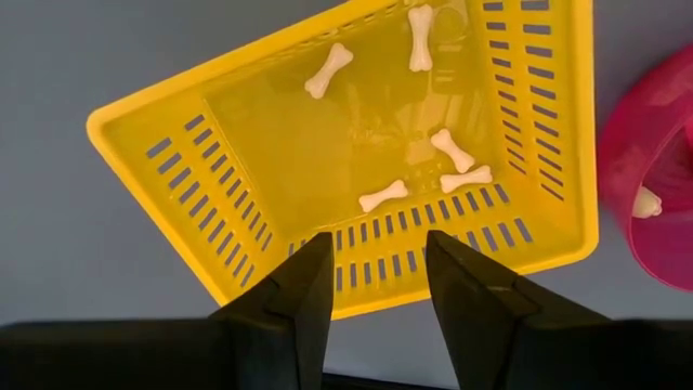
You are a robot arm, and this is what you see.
**Question:** Laying a cloth over one half of the frame, left or right, which half leaves the part of the round pink bowl seen at 645,139 covered?
**Answer:** right

**Question:** Would a person facing the camera need to reach to their right to get the round pink bowl seen at 645,139?
**Answer:** no

